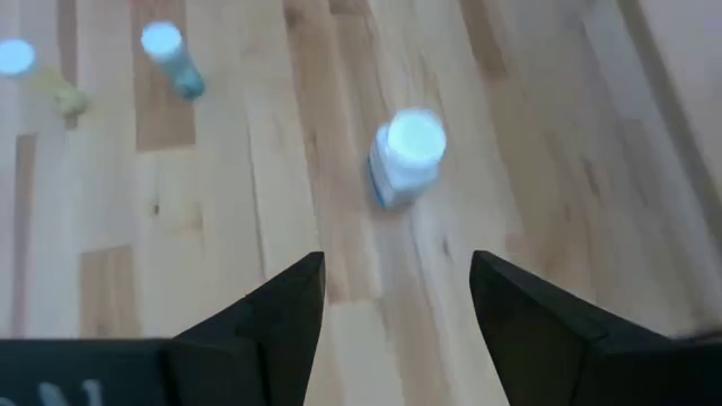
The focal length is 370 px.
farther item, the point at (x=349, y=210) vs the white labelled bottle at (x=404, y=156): The point at (x=349, y=210).
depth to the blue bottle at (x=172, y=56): 25.8cm.
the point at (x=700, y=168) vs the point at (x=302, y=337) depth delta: 10.3cm.
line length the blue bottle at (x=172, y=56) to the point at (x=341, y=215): 17.0cm.
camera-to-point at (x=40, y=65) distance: 25.0cm.
